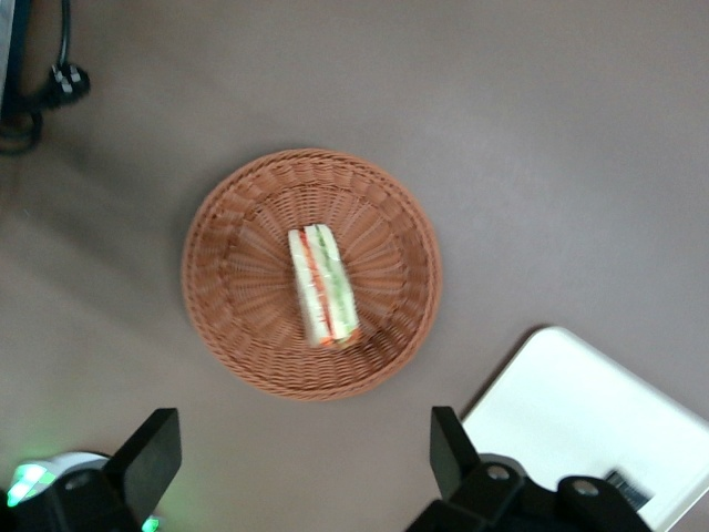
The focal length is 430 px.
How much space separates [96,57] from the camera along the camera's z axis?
474 millimetres

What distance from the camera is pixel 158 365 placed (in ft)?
1.85

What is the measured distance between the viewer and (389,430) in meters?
0.60

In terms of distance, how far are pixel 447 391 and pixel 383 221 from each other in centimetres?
25.4

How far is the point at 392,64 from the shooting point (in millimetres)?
488

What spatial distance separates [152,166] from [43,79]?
0.14 meters

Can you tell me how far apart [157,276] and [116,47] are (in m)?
0.26

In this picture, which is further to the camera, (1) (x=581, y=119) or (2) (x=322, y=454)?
(2) (x=322, y=454)

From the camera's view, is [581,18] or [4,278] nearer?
[581,18]

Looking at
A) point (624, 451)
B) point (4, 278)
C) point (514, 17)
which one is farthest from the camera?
point (624, 451)

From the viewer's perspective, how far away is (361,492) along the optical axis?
0.62 m

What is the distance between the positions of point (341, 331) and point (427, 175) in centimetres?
22.3

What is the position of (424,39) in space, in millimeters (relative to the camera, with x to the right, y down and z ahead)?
(76, -262, 483)

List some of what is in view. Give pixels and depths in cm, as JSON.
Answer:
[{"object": "sandwich", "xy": [321, 284], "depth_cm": 45.3}, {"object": "round reddish-brown basket", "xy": [238, 222], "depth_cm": 50.7}, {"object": "cream tray", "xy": [577, 405], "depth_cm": 59.9}]

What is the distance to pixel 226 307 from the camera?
0.53 metres

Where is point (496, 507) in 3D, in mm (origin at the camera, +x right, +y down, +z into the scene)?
(30, 51, 93)

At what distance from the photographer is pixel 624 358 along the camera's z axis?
58.7 cm

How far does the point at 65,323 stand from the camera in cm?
54.5
